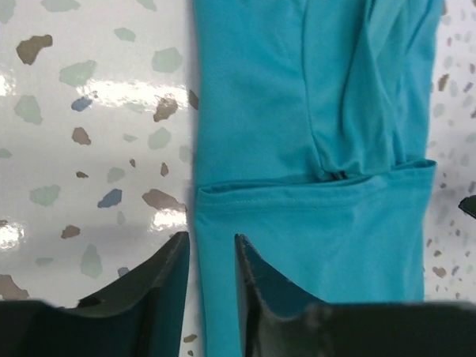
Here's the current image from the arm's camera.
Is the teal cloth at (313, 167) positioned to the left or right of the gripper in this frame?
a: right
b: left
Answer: a
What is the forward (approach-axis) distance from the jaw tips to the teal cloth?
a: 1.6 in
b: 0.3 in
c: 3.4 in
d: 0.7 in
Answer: c
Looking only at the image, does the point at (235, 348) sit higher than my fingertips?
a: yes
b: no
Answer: b
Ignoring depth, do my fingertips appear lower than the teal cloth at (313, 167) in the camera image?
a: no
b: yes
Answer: b
